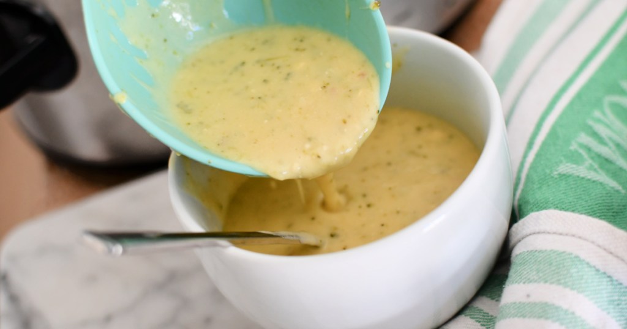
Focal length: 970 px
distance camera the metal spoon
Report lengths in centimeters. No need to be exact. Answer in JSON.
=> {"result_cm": 36}
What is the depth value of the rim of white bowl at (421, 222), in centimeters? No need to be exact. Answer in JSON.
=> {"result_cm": 38}
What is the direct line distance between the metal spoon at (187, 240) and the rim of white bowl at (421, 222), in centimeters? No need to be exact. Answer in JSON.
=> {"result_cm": 9}
